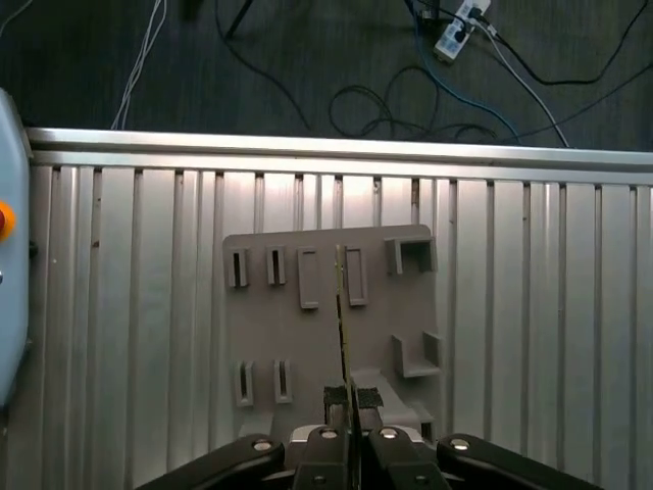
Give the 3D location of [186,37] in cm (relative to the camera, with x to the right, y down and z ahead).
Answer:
(-43.0, -66.4, 124.4)

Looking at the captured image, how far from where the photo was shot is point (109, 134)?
0.398 metres

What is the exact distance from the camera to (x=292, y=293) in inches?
15.63

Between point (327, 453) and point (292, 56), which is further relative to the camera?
point (292, 56)

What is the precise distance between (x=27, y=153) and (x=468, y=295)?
443 mm

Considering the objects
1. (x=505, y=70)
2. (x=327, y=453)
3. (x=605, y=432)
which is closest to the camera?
(x=327, y=453)

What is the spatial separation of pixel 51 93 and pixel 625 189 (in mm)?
1461

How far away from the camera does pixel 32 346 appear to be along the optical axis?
386 mm

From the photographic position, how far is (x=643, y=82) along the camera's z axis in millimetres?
1348

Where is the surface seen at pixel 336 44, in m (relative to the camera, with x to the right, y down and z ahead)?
(0.036, -0.652, 1.268)

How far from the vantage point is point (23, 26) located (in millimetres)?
1225

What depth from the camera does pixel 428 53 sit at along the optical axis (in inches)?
50.69

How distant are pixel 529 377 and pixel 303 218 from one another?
28.5 cm

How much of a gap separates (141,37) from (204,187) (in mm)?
1120

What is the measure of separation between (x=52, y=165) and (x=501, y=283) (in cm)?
46.9

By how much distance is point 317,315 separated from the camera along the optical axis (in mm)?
398

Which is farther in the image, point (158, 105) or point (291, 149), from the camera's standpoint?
point (158, 105)

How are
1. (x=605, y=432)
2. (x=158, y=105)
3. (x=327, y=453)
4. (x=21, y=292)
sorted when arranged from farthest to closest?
1. (x=158, y=105)
2. (x=605, y=432)
3. (x=21, y=292)
4. (x=327, y=453)

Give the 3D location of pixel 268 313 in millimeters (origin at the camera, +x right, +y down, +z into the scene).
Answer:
(-55, 61, 396)

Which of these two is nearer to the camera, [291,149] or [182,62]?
[291,149]

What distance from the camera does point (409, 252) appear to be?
0.402 m

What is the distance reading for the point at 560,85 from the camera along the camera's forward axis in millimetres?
1328

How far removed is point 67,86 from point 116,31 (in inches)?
8.94
